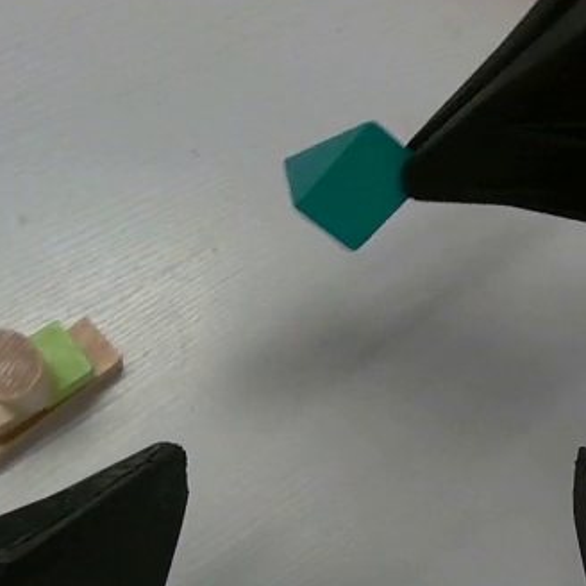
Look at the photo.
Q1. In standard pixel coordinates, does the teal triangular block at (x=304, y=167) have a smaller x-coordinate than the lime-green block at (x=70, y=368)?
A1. no

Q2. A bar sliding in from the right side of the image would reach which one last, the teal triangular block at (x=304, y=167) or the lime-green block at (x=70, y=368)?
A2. the lime-green block

